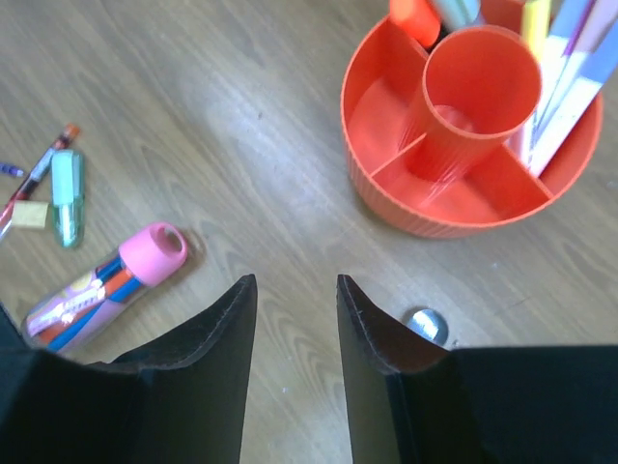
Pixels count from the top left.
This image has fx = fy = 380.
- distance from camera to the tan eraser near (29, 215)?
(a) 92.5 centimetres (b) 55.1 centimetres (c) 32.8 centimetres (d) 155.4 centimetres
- c
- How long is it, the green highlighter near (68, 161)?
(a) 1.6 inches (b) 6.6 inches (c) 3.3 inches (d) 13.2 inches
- c
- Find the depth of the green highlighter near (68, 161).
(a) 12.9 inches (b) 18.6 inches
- a
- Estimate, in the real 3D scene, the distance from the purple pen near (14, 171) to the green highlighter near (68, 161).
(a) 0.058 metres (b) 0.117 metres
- a
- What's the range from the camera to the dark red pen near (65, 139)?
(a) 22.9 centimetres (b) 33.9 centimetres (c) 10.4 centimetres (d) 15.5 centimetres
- b
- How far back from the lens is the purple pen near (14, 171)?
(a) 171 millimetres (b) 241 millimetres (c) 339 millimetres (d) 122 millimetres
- c
